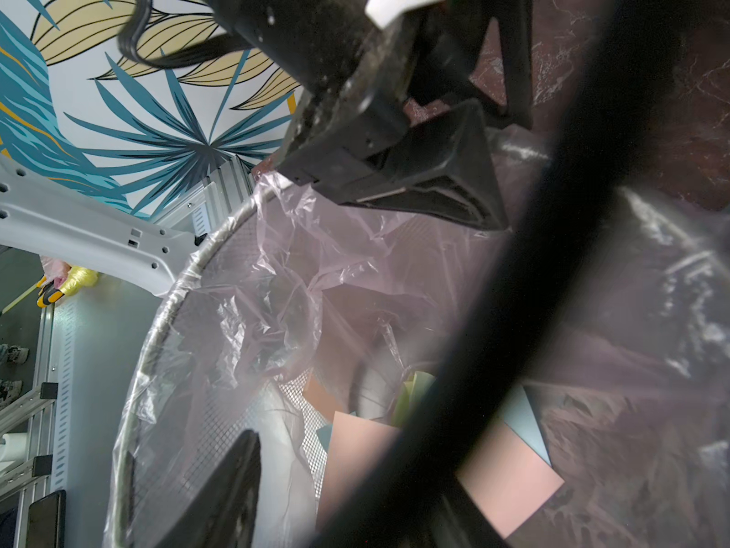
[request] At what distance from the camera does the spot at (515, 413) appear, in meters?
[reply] Approximately 0.223 meters
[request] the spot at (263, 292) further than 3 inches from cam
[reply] Yep
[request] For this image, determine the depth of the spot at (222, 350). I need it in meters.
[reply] Approximately 0.171 meters
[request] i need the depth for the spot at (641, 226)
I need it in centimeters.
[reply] Approximately 10.2 centimeters
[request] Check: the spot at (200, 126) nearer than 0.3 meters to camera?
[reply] Nope
